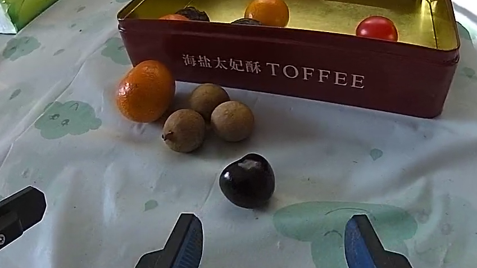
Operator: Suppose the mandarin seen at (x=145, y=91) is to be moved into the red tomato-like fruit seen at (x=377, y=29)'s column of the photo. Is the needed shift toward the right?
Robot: yes
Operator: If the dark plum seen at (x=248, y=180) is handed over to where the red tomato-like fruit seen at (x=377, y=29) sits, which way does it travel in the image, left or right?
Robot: right
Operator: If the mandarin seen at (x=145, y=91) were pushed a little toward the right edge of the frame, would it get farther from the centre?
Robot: no
